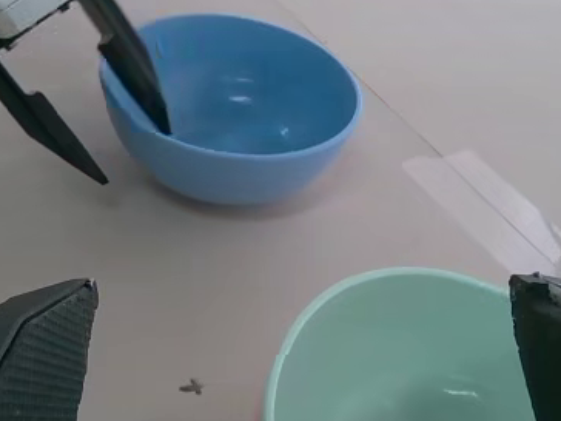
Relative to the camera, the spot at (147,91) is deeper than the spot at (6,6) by 0.08m.
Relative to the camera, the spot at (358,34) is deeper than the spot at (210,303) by 0.23m.
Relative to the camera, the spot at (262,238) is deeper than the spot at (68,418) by 0.22m.
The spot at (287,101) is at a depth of 0.35m.
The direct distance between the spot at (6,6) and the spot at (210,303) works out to 0.14m.
